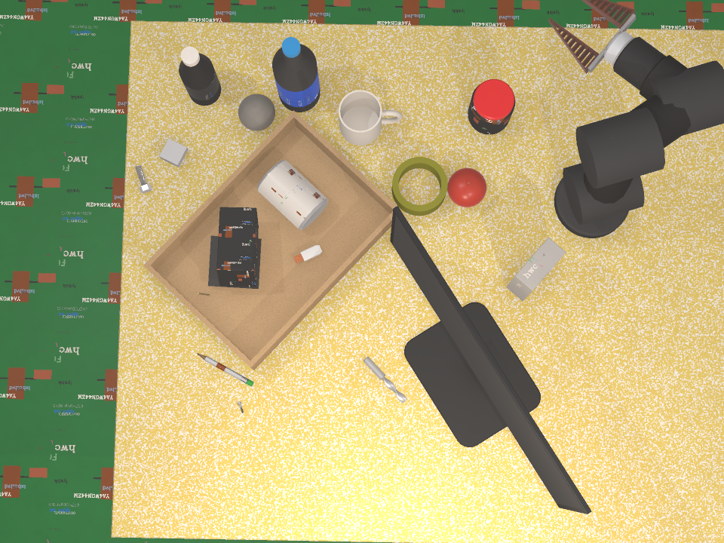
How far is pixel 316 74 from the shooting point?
2551mm

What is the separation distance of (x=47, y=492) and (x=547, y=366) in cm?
141.0

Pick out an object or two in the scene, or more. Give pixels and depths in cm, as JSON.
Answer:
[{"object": "bottle", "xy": [296, 75], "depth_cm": 250.1}, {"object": "box", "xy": [237, 246], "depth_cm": 256.2}]

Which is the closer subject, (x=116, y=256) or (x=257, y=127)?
(x=257, y=127)

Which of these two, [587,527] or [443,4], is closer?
[587,527]

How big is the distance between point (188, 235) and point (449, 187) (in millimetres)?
474

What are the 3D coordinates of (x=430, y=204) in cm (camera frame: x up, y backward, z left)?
(11.9, -263.8, -12.1)

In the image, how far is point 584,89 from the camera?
2713 millimetres

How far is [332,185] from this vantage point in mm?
2689

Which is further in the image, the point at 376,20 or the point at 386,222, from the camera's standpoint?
the point at 376,20

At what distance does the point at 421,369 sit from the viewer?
2.639m

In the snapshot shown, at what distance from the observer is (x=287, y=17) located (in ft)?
11.952

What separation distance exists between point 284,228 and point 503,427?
0.526m

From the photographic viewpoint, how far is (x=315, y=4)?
11.964ft

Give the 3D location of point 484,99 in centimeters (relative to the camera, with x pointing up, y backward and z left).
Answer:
(29.8, -259.0, -21.3)

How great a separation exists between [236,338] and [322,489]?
0.308 m

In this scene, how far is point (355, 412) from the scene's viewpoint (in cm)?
264.0

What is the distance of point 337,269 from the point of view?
8.520 ft
